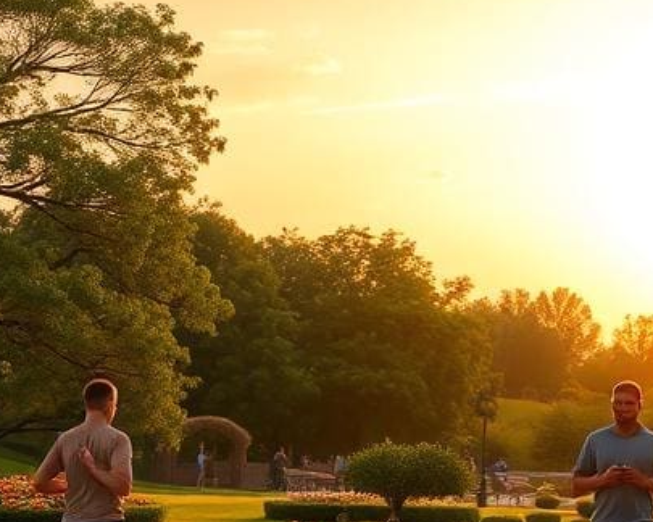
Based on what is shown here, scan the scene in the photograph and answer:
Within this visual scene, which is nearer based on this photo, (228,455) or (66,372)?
(66,372)

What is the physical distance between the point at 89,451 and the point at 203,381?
6369 centimetres

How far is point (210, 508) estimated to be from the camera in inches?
1561

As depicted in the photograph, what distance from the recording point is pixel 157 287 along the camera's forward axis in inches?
1521

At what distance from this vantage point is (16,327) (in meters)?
36.4

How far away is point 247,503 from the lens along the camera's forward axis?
43.4 m

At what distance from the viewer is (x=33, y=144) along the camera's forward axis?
117 ft

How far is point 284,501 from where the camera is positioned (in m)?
36.1

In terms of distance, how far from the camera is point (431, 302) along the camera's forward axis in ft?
261

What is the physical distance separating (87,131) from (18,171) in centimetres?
253

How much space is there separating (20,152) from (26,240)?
9.47ft

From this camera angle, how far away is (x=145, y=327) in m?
36.5

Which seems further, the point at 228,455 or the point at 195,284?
the point at 228,455

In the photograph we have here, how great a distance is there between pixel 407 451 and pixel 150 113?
1093 cm

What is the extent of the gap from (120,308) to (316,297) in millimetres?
44175

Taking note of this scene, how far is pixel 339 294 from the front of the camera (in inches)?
3147

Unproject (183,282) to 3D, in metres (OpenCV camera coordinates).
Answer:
(-3.73, 0.57, 39.04)

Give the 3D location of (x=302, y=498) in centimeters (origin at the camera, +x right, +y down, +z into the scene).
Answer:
(-58, 585, 3647)

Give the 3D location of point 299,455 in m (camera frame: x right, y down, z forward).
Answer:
(-1.39, 10.04, 76.59)

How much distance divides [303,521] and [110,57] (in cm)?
1280
